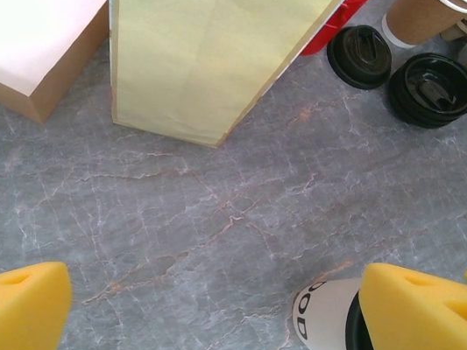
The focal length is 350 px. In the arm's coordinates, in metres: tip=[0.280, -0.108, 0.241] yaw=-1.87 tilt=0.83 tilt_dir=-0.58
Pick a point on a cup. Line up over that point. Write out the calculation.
Cup: pixel (321, 308)
Going straight down, the gripper lands at: (142, 274)
Gap right in the image ≈ 0.134 m
Gap up in the image ≈ -0.026 m
Image right, in the arm's axes = (cos(yaw), sin(yaw)) = (cos(-1.87), sin(-1.87)) = (-0.295, -0.956)
Image up, in the arm's axes = (-sin(yaw), cos(yaw)) = (0.956, -0.295)
Move = gap right × image right + gap up × image up = 0.134 × (-0.295, -0.956) + (-0.026) × (0.956, -0.295) = (-0.064, -0.120) m
Goal = tip + move = (0.280, -0.108) + (-0.064, -0.120) = (0.216, -0.228) m
Distance to move = √((-0.064)² + (-0.120)²) = 0.136 m
Already lined up (within 0.02 m)? 0.136 ≥ 0.02, so no
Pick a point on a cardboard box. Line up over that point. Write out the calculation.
Cardboard box: pixel (34, 101)
Going straight down, the gripper lands at: (142, 274)
Gap right in the image ≈ -0.100 m
Gap up in the image ≈ 0.135 m
Image right, in the arm's axes = (cos(yaw), sin(yaw)) = (cos(-1.87), sin(-1.87)) = (-0.295, -0.956)
Image up, in the arm's axes = (-sin(yaw), cos(yaw)) = (0.956, -0.295)
Move = gap right × image right + gap up × image up = -0.100 × (-0.295, -0.956) + 0.135 × (0.956, -0.295) = (0.159, 0.056) m
Goal = tip + move = (0.280, -0.108) + (0.159, 0.056) = (0.439, -0.052) m
Distance to move = √(0.159² + 0.056²) = 0.169 m
Already lined up (within 0.02 m)? 0.169 ≥ 0.02, so no
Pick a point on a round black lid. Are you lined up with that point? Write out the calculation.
Round black lid: pixel (359, 56)
Going straight down, the gripper lands at: (142, 274)
Gap right in the image ≈ 0.249 m
Gap up in the image ≈ 0.254 m
Image right, in the arm's axes = (cos(yaw), sin(yaw)) = (cos(-1.87), sin(-1.87)) = (-0.295, -0.956)
Image up, in the arm's axes = (-sin(yaw), cos(yaw)) = (0.956, -0.295)
Move = gap right × image right + gap up × image up = 0.249 × (-0.295, -0.956) + 0.254 × (0.956, -0.295) = (0.169, -0.313) m
Goal = tip + move = (0.280, -0.108) + (0.169, -0.313) = (0.449, -0.421) m
Distance to move = √(0.169² + (-0.313)²) = 0.356 m
Lined up (within 0.02 m)? 0.356 ≥ 0.02, so no
